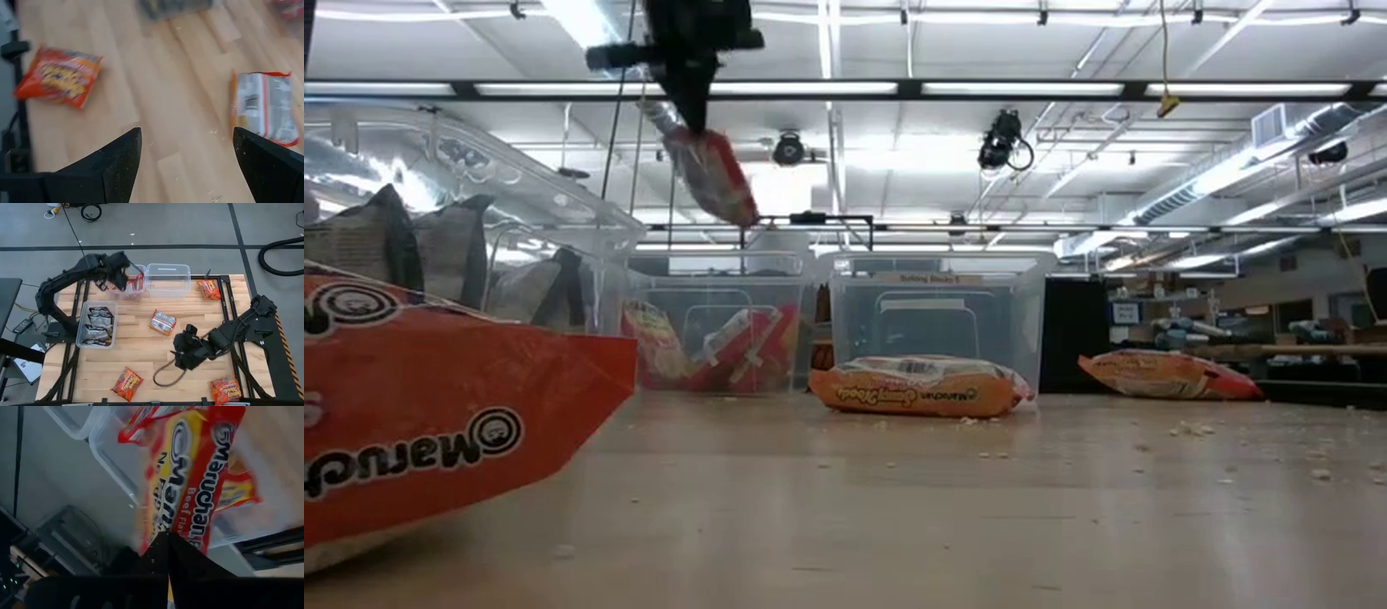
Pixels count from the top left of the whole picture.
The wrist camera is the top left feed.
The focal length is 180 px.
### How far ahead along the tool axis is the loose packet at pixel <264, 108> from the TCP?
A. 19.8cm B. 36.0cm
A

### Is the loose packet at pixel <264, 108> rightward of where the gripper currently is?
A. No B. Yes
B

